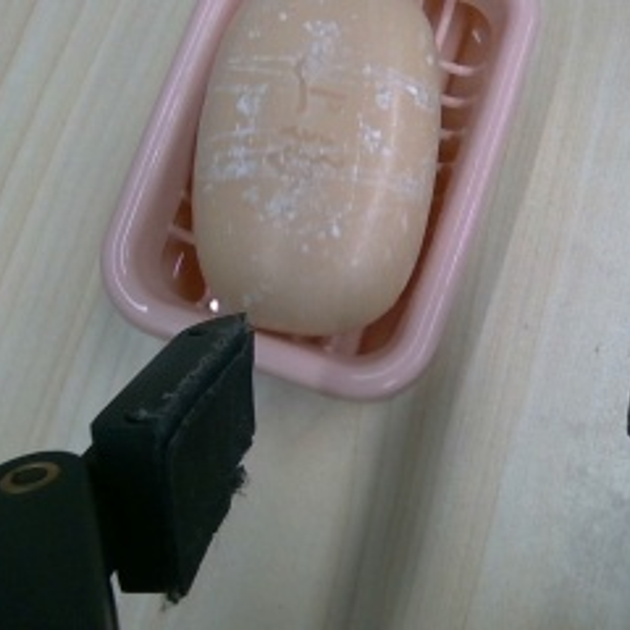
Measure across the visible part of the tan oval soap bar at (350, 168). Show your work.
Actual size ≈ 5.6 cm
Edge pixels: (195, 168), (434, 168)
Apparent size = 434 - 195 = 239 px
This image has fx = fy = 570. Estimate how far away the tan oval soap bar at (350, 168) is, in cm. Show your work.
Depth = focal length × actual size / apparent size = 570 × 5.6 / 239 = 13.4 cm
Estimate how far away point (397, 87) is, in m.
0.13
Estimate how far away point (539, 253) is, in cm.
16.8
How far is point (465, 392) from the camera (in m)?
0.16
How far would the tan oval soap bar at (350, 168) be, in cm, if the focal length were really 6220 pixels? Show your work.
Depth = focal length × actual size / apparent size = 6220 × 5.6 / 239 = 145.7 cm
